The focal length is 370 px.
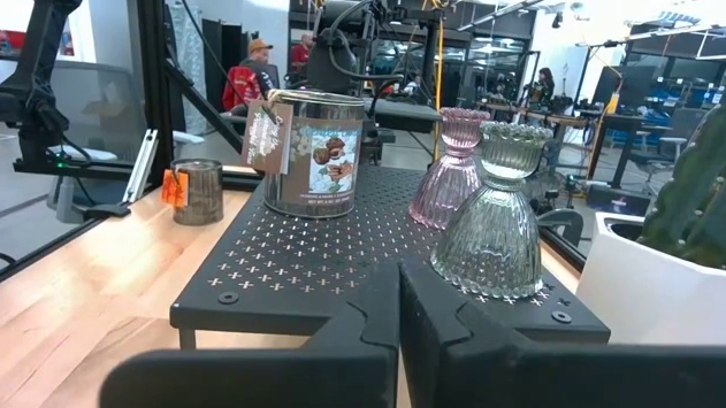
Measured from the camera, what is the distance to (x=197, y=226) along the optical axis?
0.573 m

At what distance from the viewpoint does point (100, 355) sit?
313 millimetres

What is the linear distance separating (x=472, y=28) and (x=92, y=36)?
161.11 inches

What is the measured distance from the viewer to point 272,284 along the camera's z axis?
19.9cm

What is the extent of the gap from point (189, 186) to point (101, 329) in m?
0.254

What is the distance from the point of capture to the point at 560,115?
4.225 meters

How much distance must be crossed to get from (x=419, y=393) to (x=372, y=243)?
18.5 centimetres

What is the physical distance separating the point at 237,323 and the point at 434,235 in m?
0.166

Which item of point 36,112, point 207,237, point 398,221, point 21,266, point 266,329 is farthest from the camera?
point 36,112

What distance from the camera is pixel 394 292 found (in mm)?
79

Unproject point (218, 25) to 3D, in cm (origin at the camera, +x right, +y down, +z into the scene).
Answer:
(-195.9, -240.9, 502.1)

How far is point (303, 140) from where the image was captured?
10.55 inches

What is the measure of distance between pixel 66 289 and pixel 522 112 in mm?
4761

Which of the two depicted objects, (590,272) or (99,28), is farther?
(99,28)

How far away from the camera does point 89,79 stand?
179.9cm

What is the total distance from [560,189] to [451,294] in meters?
3.215

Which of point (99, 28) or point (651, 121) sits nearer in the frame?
point (99, 28)

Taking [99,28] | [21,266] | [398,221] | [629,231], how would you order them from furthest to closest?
[99,28] → [21,266] → [629,231] → [398,221]

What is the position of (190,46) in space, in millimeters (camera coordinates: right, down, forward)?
(-2234, -2040, 4805)

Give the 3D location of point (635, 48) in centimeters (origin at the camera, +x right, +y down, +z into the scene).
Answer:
(304.8, -173.6, 415.9)

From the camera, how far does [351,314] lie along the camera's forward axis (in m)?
0.068

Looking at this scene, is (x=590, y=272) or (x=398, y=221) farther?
(x=590, y=272)

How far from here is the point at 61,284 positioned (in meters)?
0.399
